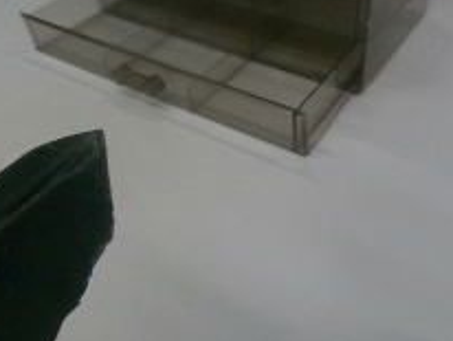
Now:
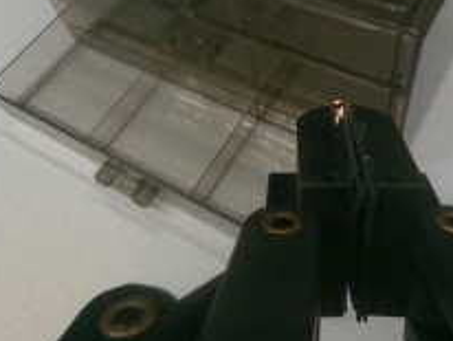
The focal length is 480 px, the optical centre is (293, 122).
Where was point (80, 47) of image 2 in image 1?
[103, 14]
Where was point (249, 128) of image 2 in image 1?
[242, 64]
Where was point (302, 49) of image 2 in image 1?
out of view
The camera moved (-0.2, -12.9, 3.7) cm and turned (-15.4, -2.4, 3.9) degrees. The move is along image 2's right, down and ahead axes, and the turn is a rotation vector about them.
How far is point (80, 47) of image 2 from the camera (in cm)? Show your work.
Same point in image 1: (103, 14)
Lens distortion: small
With the camera's turn undone = (103, 14) rotated by (15.4, 2.4, -3.9) degrees = (96, -116)
Shift in y = -116 - 47 = -163 px
Pixels from centre = -116 - 122 = -238 px
Depth = (focal length · move down - pixels from centre · move ahead) / shift = (480 · (-12.9) - (-238) · 3.7) / (-163) = (-6192 - (-880.6)) / (-163) = -5311.4 / (-163) = 32.6 cm
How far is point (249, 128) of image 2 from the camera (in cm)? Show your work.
Same point in image 1: (242, 64)
Lens distortion: small
With the camera's turn undone = (242, 64) rotated by (15.4, 2.4, -3.9) degrees = (251, -71)
Shift in y = -71 - 128 = -199 px
Pixels from centre = -71 - 122 = -193 px
Depth = (focal length · move down - pixels from centre · move ahead) / shift = (480 · (-12.9) - (-193) · 3.7) / (-199) = (-6192 - (-714.1)) / (-199) = -5477.9 / (-199) = 27.5 cm
